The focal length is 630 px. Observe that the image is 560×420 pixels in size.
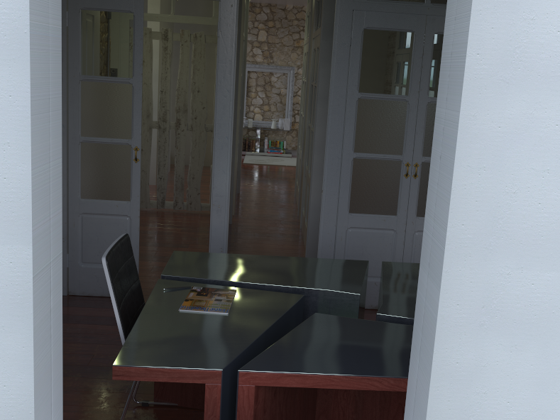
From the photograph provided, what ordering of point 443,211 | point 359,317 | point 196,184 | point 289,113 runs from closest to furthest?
point 443,211
point 359,317
point 196,184
point 289,113

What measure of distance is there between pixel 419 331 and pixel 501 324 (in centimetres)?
25

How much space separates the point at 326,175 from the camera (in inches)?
179

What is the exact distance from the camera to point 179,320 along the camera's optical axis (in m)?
2.73

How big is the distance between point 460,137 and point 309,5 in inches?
249

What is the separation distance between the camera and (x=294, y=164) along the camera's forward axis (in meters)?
11.7

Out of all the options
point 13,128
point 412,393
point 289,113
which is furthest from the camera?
point 289,113

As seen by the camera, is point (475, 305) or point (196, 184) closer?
point (475, 305)

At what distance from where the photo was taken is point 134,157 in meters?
4.50

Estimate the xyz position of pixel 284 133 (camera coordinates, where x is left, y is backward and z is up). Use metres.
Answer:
(-0.10, -12.88, 1.59)

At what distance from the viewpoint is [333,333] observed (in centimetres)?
269

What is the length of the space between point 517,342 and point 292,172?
922 cm

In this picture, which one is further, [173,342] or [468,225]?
[173,342]

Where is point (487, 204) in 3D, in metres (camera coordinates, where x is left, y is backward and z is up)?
(-0.55, -1.65, 0.01)

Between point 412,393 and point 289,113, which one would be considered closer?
point 412,393

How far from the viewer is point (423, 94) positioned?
174 inches

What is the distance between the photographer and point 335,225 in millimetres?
4618

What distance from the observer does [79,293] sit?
15.5 feet

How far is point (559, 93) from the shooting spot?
5.21 feet

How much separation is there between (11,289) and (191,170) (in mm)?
5776

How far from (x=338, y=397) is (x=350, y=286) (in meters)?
0.60

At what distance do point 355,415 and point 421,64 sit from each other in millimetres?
2555

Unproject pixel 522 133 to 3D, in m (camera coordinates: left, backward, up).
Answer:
(-0.63, -1.61, 0.20)
